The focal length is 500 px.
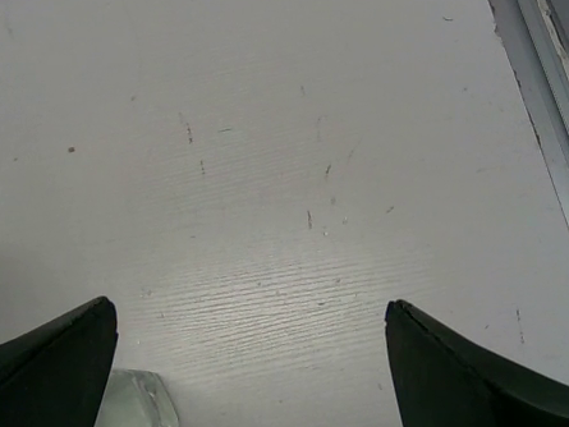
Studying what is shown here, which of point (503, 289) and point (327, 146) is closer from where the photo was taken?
point (503, 289)

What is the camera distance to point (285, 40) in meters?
0.464

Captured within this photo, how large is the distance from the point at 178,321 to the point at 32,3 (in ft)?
1.213

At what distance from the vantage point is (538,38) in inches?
17.68

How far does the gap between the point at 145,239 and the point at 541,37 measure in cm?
38.4

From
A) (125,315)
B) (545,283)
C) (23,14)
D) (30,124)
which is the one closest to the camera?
(545,283)

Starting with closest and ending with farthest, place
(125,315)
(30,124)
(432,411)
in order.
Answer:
1. (432,411)
2. (125,315)
3. (30,124)

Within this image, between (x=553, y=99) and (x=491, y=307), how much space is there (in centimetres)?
19.1

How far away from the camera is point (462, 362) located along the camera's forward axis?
94mm

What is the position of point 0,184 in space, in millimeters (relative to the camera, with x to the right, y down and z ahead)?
(-261, -26, 454)

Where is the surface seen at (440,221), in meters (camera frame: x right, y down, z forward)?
(0.120, 0.007, 0.390)

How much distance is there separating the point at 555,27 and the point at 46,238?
1.595 ft

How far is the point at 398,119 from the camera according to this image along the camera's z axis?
1.391 ft

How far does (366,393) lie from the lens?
1.162 feet

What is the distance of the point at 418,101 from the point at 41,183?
0.338 meters

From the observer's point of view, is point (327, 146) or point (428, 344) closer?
point (428, 344)

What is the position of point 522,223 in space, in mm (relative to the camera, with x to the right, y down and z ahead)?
(180, 8, 382)

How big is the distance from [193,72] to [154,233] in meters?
0.155

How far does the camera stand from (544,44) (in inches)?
17.66

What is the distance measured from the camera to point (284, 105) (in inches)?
17.41

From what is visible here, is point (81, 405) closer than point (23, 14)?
Yes

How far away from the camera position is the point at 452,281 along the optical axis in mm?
373

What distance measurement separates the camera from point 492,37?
438 millimetres
